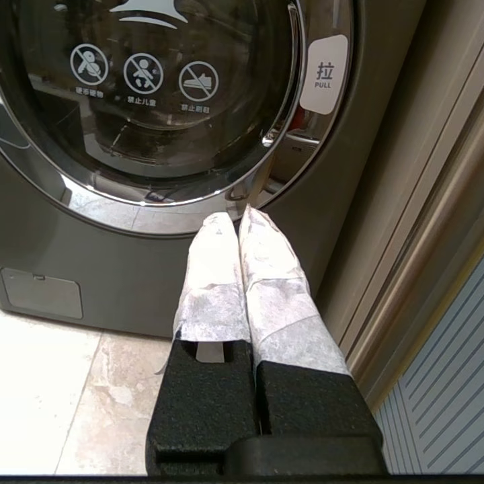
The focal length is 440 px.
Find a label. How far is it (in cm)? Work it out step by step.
Pixel: (329, 49)
Edges: (318, 112), (331, 36)
Apparent size = sqrt((331 - 318)**2 + (112 - 36)**2) = 77 px
True size ~ 9.6 cm
Depth = focal length * true size / apparent size = 440 * 9.6 / 77 = 54.9 cm
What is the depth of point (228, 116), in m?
0.63
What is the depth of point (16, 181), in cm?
71.6
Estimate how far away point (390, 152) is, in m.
0.68
